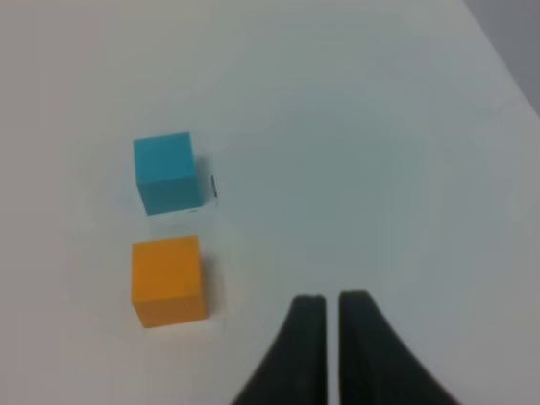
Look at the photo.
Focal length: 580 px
To line up with the gripper, the orange cube at column 167, row 295 must be moved to the right in this image.
Looking at the image, the matte blue cube at column 165, row 167 is positioned relative to the orange cube at column 167, row 295 in this vertical direction: up.
To line the matte blue cube at column 165, row 167 up with the gripper, the robot's other arm would have to move it in this image to the right.
